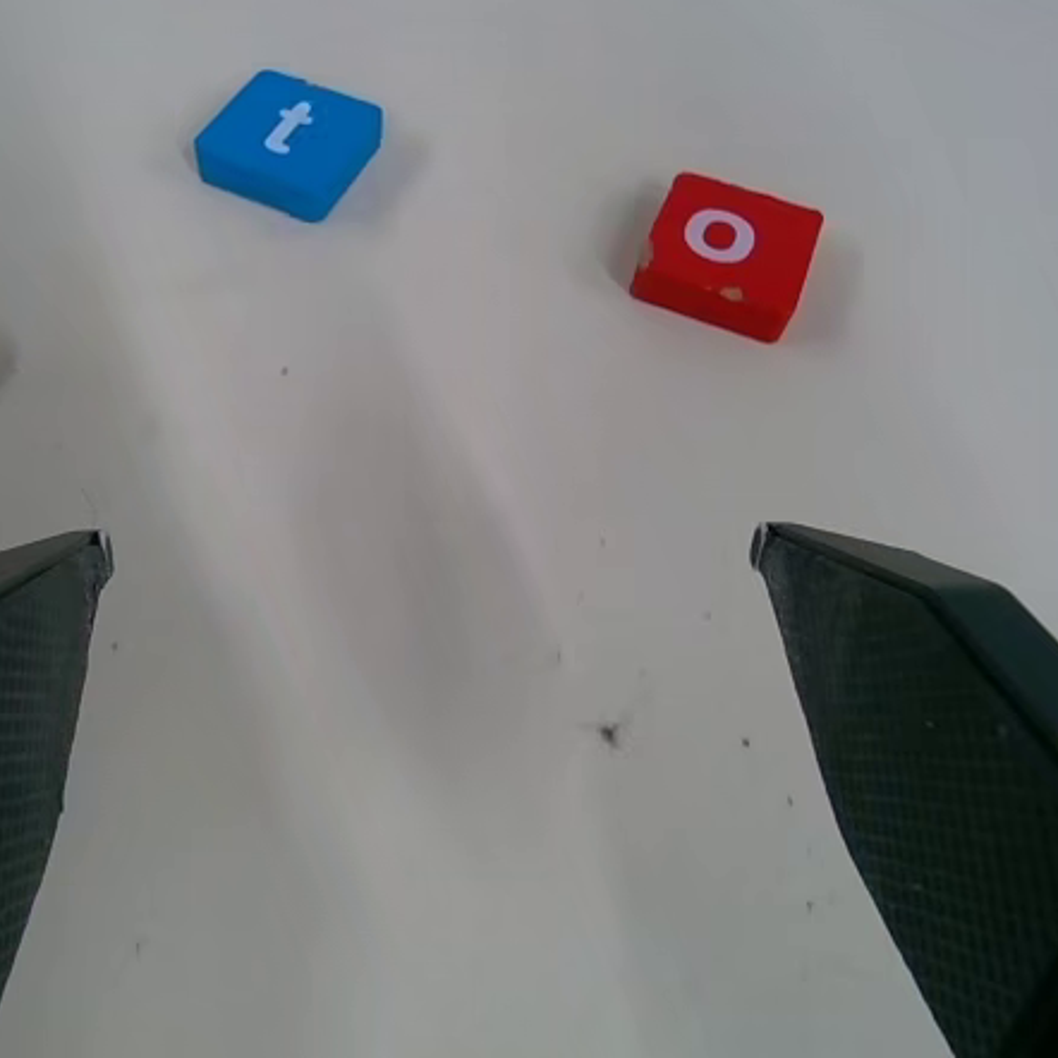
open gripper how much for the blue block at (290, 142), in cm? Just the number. 3.4
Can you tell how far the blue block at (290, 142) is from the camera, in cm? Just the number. 20.7
